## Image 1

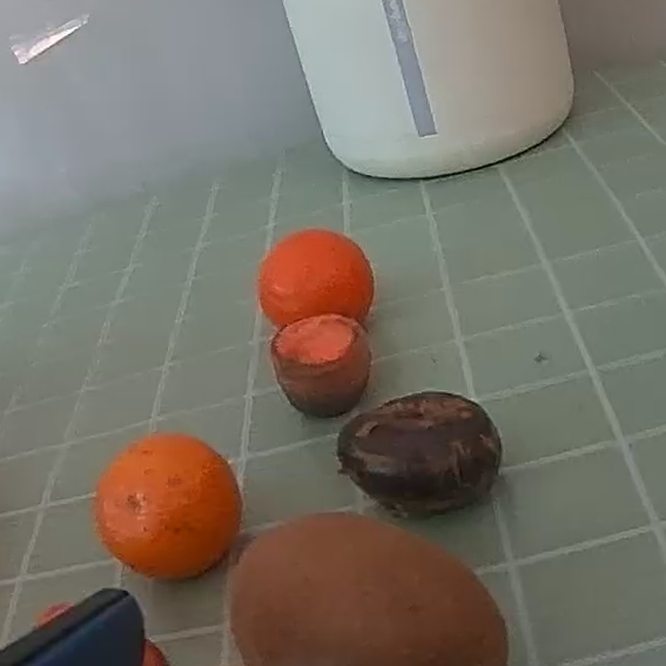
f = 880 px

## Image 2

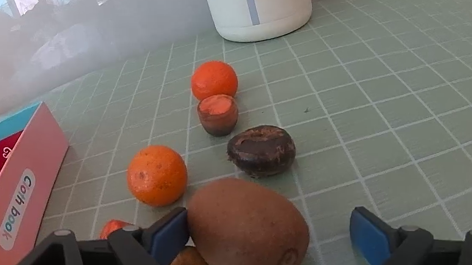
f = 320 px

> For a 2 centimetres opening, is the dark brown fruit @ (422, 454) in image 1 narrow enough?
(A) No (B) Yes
A
